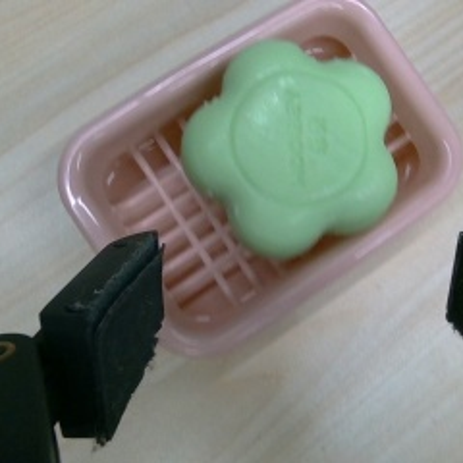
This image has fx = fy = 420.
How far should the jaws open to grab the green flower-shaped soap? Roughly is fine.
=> roughly 60 mm
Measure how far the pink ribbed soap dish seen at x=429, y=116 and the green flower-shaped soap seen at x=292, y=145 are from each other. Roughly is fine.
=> roughly 59 mm
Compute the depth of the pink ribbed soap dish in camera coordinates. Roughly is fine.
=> roughly 145 mm
